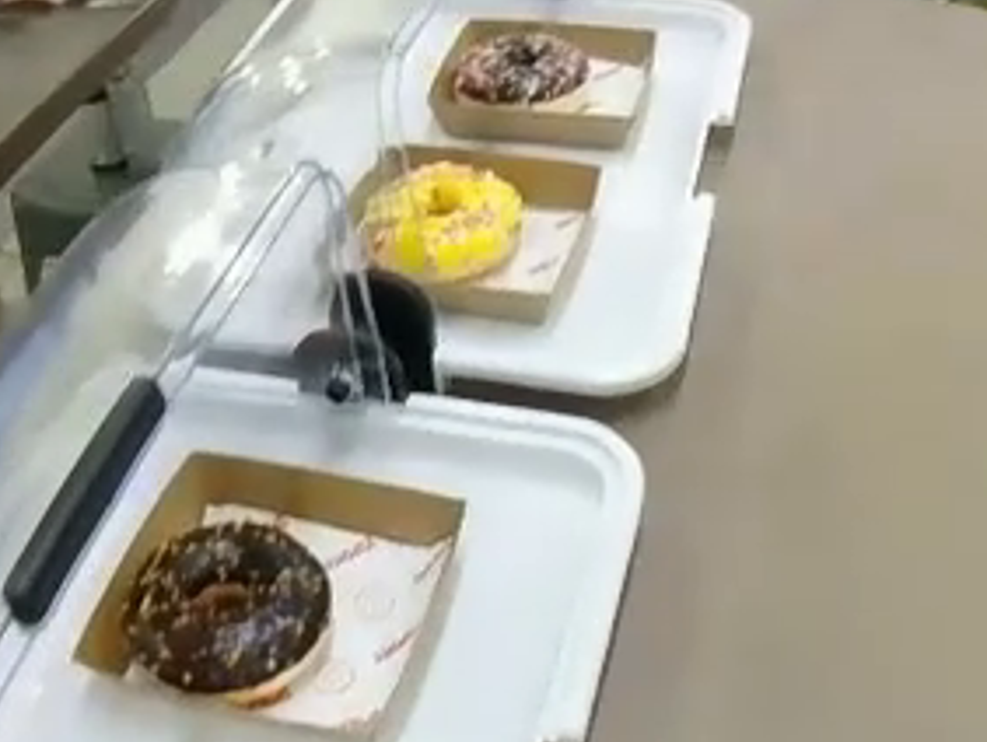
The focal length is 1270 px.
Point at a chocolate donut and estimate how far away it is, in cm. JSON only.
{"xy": [225, 617], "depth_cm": 52.7}
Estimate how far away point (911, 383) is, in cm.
67.4
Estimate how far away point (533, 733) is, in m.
0.507
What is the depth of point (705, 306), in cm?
71.4
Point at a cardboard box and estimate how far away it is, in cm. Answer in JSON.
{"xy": [383, 540], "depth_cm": 58.8}
